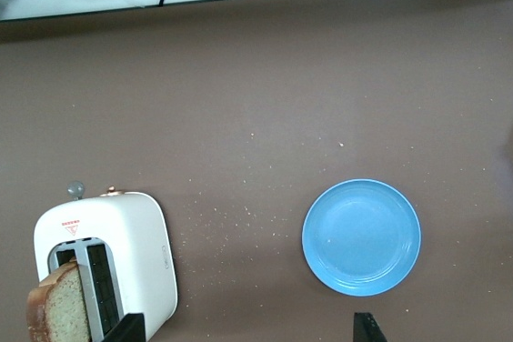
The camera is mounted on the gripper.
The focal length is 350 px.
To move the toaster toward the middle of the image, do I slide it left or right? right
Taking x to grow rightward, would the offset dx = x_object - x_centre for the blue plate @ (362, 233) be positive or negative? positive
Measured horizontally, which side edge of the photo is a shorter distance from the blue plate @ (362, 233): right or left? right
